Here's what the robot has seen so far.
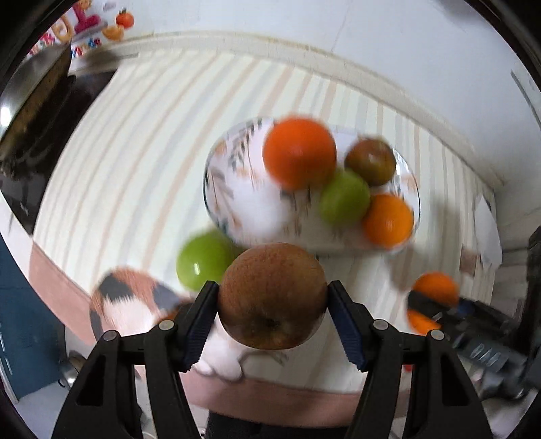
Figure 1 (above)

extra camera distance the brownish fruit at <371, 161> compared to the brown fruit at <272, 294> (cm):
11.4
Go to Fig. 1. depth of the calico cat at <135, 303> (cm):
20.7
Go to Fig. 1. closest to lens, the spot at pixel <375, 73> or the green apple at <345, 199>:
green apple at <345, 199>
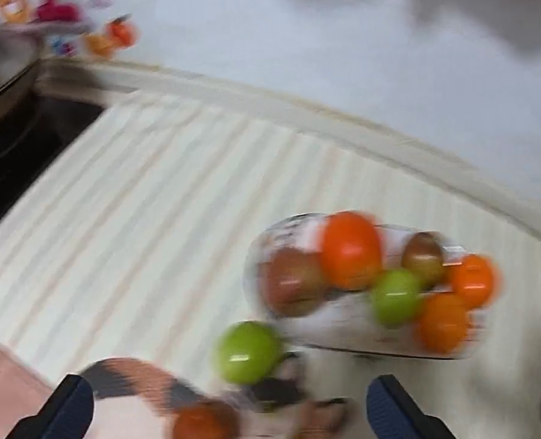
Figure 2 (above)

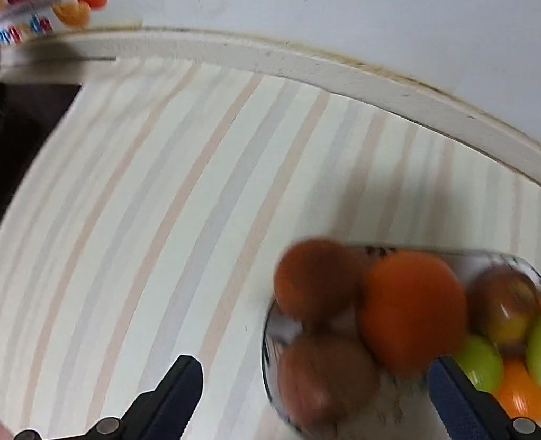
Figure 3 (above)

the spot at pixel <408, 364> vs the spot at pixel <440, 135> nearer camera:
spot at pixel <408, 364>
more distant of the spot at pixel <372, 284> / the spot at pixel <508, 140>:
spot at pixel <508, 140>
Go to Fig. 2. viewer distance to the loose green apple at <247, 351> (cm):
29.6
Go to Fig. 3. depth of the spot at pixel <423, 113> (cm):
30.3
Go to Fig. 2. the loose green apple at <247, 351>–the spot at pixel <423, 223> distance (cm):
30.5
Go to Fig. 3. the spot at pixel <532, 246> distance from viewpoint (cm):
25.7
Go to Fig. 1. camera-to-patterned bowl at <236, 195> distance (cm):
23.2
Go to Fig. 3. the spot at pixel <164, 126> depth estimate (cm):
32.2
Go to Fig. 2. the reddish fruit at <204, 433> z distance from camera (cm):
24.7
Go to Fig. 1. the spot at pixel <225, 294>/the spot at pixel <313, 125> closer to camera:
spot at pixel <225, 294>
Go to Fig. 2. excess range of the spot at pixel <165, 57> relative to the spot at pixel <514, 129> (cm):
13.5
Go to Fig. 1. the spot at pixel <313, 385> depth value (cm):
21.1
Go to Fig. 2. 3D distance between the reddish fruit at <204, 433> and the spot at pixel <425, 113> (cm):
46.2
